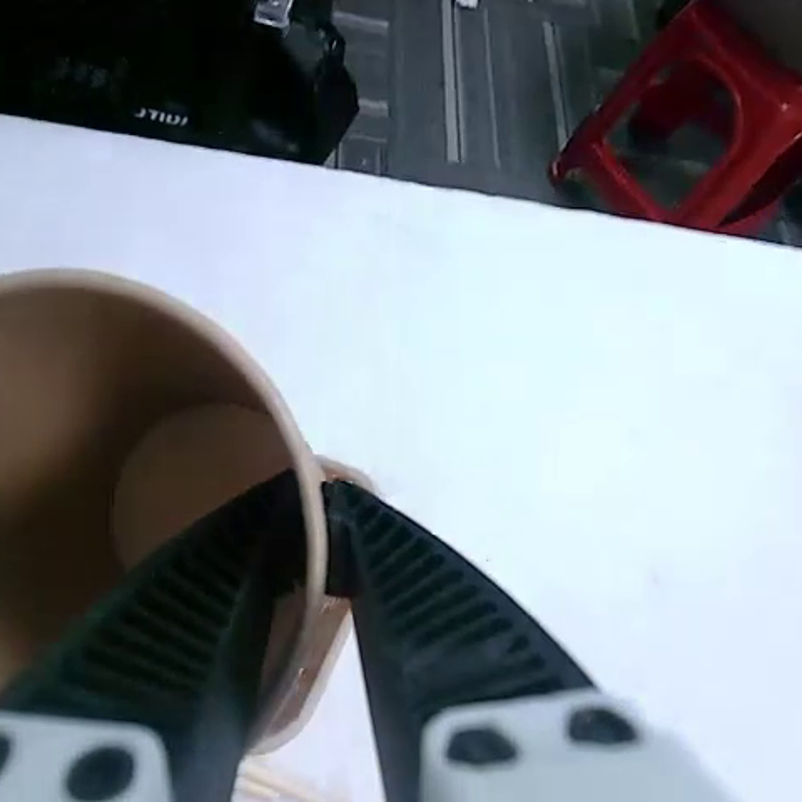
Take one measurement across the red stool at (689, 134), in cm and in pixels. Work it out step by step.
True span ≈ 33.9 cm
Edges: (619, 81), (777, 202)
Span in pixels = √((777 − 619)² + (202 − 81)²) = 199 px
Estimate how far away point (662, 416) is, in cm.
41.6
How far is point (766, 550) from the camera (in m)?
0.392
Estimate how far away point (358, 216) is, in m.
0.439
